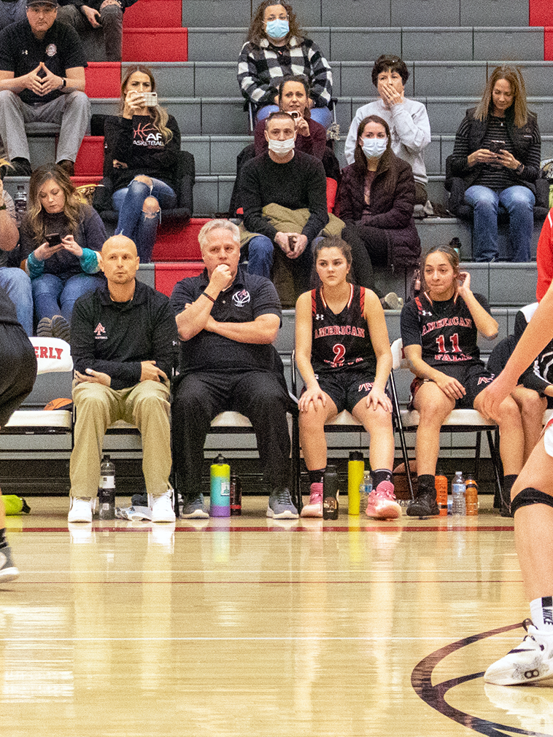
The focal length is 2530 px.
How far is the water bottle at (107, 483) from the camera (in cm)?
1268.0
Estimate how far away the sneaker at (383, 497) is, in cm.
1218.7
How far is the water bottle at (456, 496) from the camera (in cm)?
1264.8
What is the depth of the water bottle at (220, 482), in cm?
1257.8
